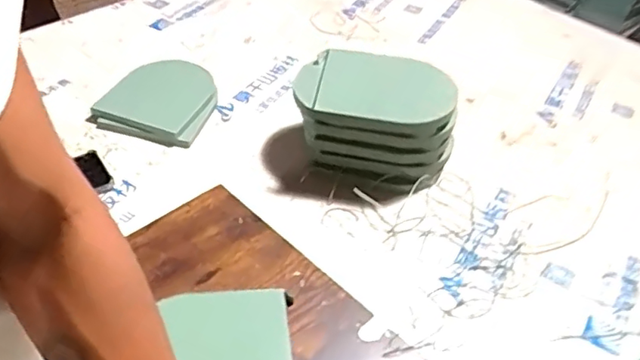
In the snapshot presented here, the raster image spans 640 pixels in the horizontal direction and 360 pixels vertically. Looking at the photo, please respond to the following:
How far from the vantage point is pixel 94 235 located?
32.5 cm

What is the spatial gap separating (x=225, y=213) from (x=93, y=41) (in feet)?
1.59

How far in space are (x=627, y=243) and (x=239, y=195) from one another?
1.602 feet

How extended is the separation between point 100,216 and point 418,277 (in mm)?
412

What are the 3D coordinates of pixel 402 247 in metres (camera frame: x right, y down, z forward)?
(0.100, 0.084, 0.685)

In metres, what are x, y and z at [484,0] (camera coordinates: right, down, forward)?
(0.319, -0.349, 1.127)

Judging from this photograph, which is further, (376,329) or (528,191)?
(528,191)

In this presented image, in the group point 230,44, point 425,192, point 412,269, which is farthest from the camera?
point 230,44

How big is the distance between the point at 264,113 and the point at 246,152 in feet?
0.37

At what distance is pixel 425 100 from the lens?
0.70 m

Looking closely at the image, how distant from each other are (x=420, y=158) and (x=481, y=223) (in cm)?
11.4

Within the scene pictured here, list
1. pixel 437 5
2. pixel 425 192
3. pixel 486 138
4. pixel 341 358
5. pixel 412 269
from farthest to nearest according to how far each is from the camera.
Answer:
pixel 437 5 → pixel 486 138 → pixel 425 192 → pixel 412 269 → pixel 341 358

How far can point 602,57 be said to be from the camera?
98.4 cm

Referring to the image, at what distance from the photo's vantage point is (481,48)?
40.39 inches

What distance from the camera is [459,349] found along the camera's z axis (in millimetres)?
586

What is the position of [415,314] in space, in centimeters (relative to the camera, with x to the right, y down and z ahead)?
(10.4, 14.8, 61.1)

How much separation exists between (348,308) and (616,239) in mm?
356

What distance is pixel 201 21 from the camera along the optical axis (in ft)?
3.45

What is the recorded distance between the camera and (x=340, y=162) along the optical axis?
74.7cm

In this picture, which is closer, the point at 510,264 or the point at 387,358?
the point at 387,358

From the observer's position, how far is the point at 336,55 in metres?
0.77

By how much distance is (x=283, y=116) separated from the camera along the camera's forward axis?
34.51 inches
